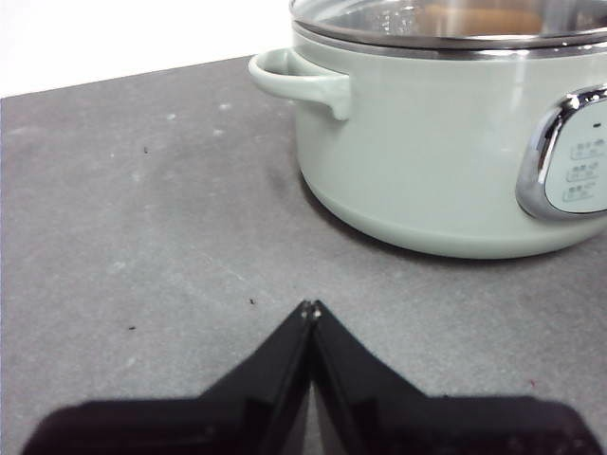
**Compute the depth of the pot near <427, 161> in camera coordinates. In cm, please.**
22.2

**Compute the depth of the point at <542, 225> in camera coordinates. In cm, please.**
23.2

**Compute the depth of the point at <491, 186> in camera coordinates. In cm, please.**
21.9

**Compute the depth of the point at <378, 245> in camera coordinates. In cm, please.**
29.8

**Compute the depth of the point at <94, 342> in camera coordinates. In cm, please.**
25.3

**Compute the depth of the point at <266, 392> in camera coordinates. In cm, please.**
8.0

